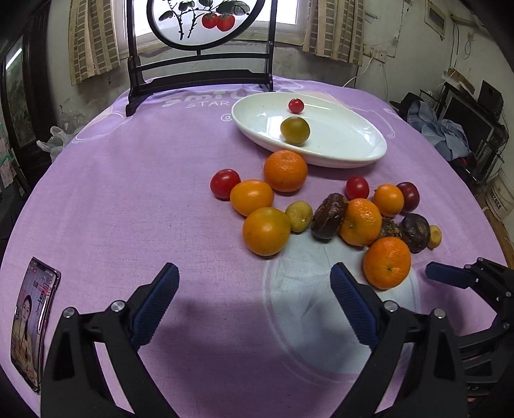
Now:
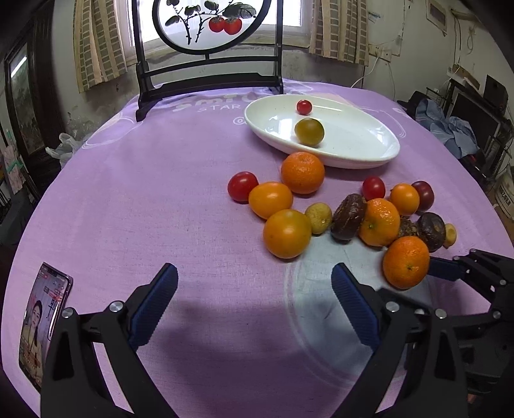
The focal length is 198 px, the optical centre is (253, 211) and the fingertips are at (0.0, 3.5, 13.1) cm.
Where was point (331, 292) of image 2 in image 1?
[309, 290]
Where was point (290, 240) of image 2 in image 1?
[268, 237]
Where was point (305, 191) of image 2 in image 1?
[286, 189]
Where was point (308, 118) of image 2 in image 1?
[294, 117]
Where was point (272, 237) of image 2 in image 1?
[250, 234]
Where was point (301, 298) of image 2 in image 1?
[279, 295]
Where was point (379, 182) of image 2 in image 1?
[362, 182]
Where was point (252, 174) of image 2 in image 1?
[235, 172]
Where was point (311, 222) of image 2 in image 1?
[291, 220]
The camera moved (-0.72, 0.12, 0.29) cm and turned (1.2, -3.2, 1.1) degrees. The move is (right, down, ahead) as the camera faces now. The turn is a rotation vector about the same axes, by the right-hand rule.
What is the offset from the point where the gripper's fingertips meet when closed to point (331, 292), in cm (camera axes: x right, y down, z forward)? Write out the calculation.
Match in image 1: (309, 290)
Lens distortion: too large to triangulate
Depth ≈ 13.6 cm
Right of the camera ≈ 6.0 cm
Down from the camera ≈ 6.2 cm
Offset = (right, down, depth) - fingertips = (6.0, 6.2, 13.6) - (0.0, 3.5, 13.1) = (6.0, 2.7, 0.5) cm
Would closing now pinch that exact spot? no
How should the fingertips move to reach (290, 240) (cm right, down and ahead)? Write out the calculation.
Match in image 1: (268, 237)
Lens distortion: too large to triangulate
Depth ≈ 13.8 cm
Right of the camera = (x - centre x) * depth / focal length = (290 - 253) * 13.8 / 198 = 2.6 cm
Down from the camera = (y - centre y) * depth / focal length = (240 - 211) * 13.8 / 198 = 2.0 cm
Offset = (right, down, depth) - fingertips = (2.6, 2.0, 13.8) - (0.0, 3.5, 13.1) = (2.6, -1.5, 0.7) cm
Would closing now pinch that exact spot? maybe
